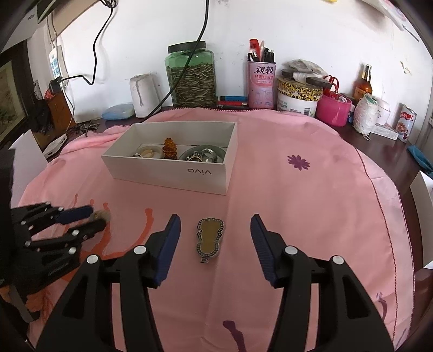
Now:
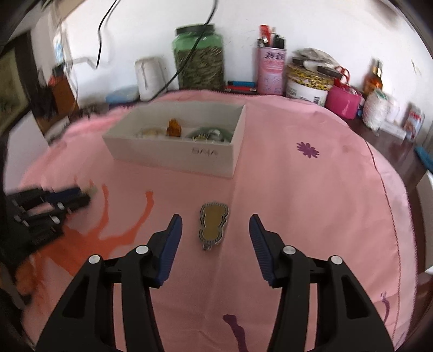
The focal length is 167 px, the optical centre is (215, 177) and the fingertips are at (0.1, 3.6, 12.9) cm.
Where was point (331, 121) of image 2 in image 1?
[321, 131]
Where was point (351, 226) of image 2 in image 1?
[344, 232]
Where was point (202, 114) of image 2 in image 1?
[195, 133]
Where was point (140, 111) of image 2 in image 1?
[136, 130]
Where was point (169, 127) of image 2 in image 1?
[165, 146]
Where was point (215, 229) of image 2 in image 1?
[211, 243]
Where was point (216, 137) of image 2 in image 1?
[210, 155]
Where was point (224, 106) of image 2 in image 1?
[216, 124]
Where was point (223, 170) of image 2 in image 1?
[217, 187]
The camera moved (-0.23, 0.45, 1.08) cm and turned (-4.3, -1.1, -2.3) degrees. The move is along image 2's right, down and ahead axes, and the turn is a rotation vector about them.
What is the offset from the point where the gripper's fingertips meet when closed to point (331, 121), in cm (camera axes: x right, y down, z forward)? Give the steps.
Match in image 1: (321, 131)
Lens distortion: too large to triangulate
Depth ≈ 23.3 cm
Right of the camera ≈ 20.8 cm
Down from the camera ≈ -10.1 cm
From the fingertips = (right, down, depth) − fingertips = (20.8, -10.1, 23.3) − (0.1, 3.6, 12.9) = (20.7, -13.7, 10.4) cm
Is that point where the fingertips would close? no
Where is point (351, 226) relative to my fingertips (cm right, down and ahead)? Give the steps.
Match in image 1: (344, 232)
Lens distortion: too large to triangulate
Depth ≈ 12.5 cm
Right of the camera ≈ 14.2 cm
Down from the camera ≈ 5.1 cm
From the fingertips = (right, down, depth) − fingertips = (14.2, 5.1, 12.5) − (0.1, 3.6, 12.9) = (14.1, 1.5, -0.4) cm
Is that point where the fingertips would close? no
